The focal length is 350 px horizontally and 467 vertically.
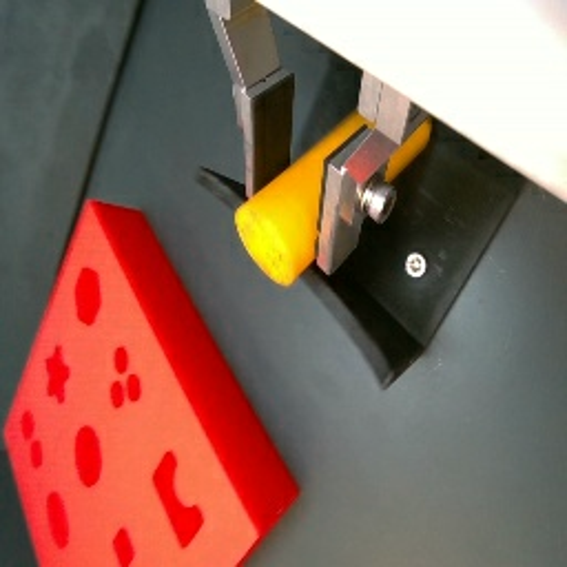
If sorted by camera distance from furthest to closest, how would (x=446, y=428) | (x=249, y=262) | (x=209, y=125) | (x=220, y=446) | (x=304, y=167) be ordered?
(x=209, y=125) → (x=249, y=262) → (x=220, y=446) → (x=446, y=428) → (x=304, y=167)

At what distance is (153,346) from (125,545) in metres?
0.125

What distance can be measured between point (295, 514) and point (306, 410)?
5.4 centimetres

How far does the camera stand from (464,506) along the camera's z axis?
178 mm

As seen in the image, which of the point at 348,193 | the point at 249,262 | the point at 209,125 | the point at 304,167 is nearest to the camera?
the point at 348,193

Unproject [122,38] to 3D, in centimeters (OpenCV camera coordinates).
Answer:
(-14.4, -17.3, 32.0)

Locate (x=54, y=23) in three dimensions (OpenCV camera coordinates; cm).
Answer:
(-19.9, -17.7, 30.8)

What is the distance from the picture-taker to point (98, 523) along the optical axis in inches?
10.45

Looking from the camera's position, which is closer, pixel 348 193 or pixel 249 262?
pixel 348 193

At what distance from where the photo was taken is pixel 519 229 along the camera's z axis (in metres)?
0.168

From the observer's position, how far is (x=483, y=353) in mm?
175

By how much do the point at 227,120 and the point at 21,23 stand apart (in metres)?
0.207

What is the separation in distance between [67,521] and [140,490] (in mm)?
105

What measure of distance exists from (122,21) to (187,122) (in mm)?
108

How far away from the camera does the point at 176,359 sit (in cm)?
23.0

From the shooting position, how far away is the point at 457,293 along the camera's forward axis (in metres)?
0.177

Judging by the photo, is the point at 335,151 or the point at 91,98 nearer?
the point at 335,151

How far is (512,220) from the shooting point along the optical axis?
6.65 inches

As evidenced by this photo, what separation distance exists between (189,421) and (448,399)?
0.150 meters

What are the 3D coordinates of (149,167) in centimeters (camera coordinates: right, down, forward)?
(-11.6, -8.1, 31.4)

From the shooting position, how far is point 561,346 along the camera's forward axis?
0.159 m

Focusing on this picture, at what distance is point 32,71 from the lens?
31.8cm

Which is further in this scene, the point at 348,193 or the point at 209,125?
the point at 209,125
